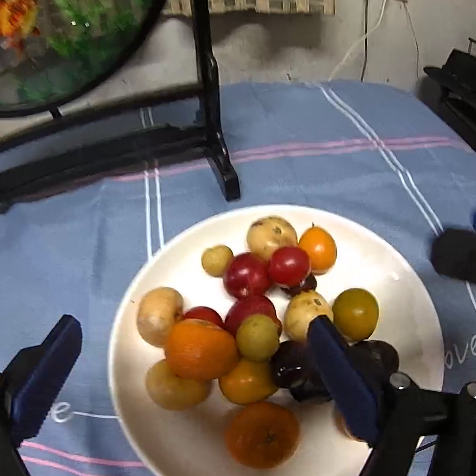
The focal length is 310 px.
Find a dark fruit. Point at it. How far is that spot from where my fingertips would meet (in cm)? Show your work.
Where the fingertips would meet: at (192, 312), depth ~ 13.1 cm
Dark fruit: at (247, 277), depth ~ 22.5 cm
Ahead = object depth - fingertip depth = 22.5 - 13.1 = 9.4 cm
Right of the fingertips ~ 4.1 cm
Down from the fingertips ~ -0.1 cm
Straight-line distance = sqrt(ahead**2 + right**2 + down**2) = sqrt(9.4**2 + 4.1**2 + (-0.1)**2) = 10.3 cm
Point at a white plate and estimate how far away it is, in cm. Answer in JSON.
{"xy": [183, 447], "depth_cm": 17.0}
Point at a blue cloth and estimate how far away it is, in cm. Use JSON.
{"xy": [365, 154], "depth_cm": 34.1}
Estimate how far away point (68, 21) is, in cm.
22.3
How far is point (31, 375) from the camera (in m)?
0.073
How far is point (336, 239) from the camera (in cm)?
25.5
